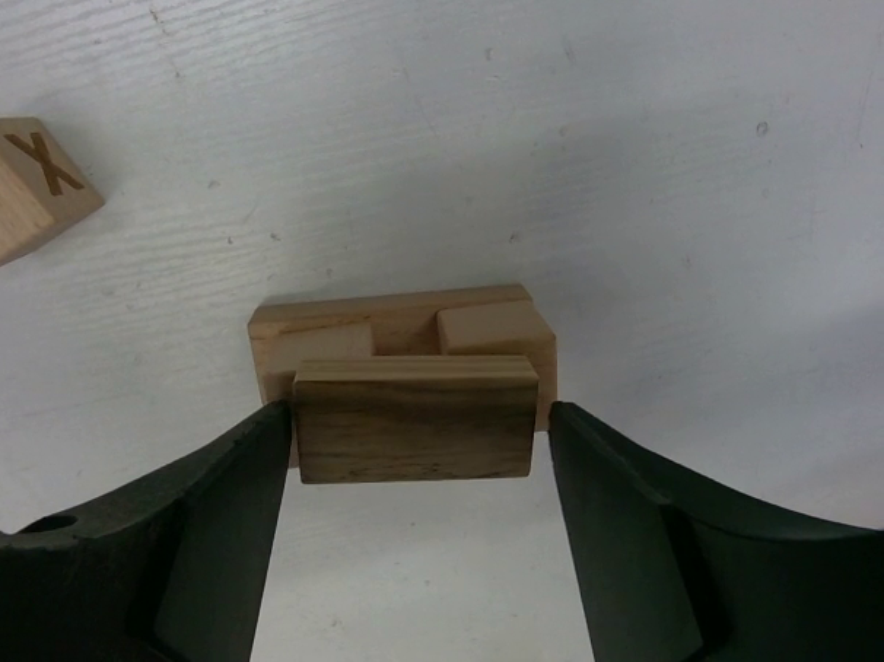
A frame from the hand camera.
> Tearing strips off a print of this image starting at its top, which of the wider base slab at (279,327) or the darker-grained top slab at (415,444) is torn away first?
The wider base slab
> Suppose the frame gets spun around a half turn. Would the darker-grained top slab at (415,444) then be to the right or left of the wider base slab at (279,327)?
Left
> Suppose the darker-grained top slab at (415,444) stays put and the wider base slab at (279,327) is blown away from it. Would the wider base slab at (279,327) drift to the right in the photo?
No
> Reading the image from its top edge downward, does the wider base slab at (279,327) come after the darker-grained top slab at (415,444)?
No
